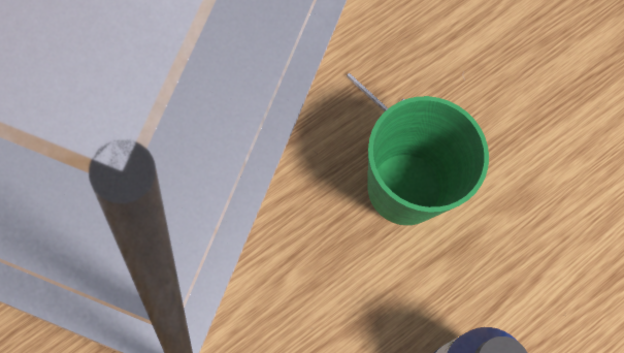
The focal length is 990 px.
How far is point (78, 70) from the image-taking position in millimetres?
205

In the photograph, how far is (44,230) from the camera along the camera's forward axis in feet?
1.399

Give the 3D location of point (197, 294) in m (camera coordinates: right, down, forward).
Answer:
(-0.076, 0.078, 0.656)

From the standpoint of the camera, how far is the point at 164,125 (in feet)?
1.460

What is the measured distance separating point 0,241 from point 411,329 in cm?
33.1

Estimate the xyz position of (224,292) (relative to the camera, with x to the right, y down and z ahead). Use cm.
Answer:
(-5.9, 7.8, 66.5)

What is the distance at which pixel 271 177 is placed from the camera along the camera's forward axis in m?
0.684

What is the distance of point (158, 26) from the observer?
0.686ft

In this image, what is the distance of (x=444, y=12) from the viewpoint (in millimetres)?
746

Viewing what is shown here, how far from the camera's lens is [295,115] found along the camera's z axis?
2.290ft

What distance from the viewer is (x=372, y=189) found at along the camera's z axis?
0.657 meters

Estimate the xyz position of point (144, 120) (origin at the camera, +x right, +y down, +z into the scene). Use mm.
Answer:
(-34, -12, 203)

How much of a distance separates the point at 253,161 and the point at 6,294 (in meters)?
0.186

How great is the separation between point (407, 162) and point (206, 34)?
27.8 centimetres

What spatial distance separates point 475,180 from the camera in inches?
24.81
